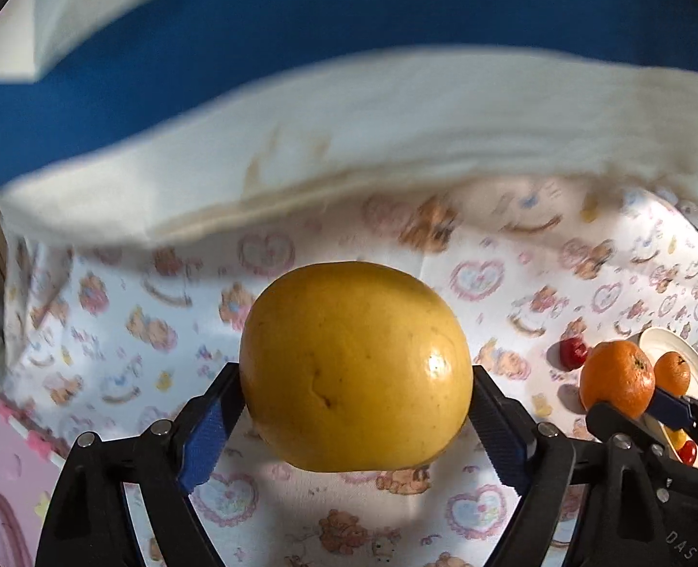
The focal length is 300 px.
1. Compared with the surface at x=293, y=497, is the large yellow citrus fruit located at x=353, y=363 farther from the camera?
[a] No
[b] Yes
[a]
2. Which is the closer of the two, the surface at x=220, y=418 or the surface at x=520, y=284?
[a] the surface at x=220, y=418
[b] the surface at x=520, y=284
[a]
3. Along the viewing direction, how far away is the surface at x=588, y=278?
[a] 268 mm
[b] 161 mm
[b]
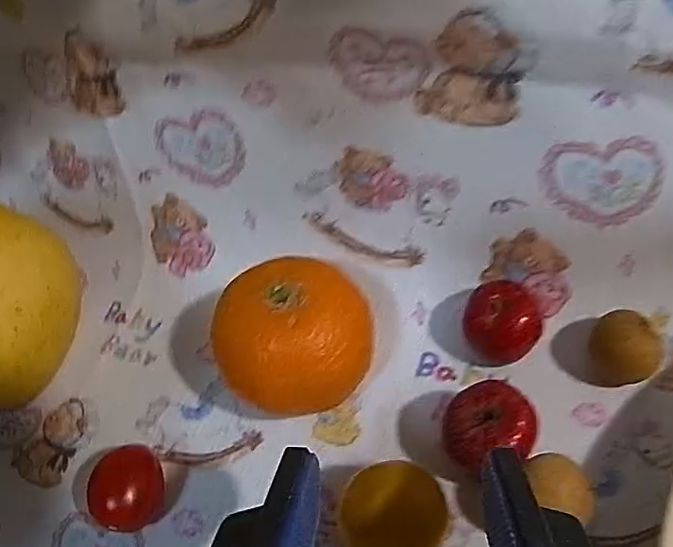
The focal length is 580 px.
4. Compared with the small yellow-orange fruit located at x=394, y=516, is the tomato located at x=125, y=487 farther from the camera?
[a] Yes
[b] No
[a]
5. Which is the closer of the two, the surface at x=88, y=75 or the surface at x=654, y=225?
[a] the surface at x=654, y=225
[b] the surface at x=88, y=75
[a]
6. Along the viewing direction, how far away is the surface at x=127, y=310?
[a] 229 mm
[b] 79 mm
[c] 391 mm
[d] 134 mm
[a]
